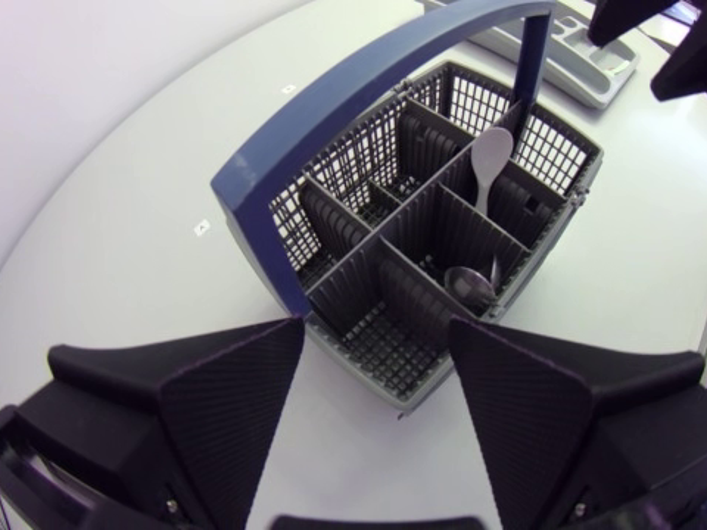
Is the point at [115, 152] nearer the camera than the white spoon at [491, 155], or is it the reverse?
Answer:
The white spoon at [491, 155].
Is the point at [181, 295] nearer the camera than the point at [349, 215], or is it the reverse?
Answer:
The point at [349, 215].
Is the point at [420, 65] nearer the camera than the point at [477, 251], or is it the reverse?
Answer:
The point at [420, 65].
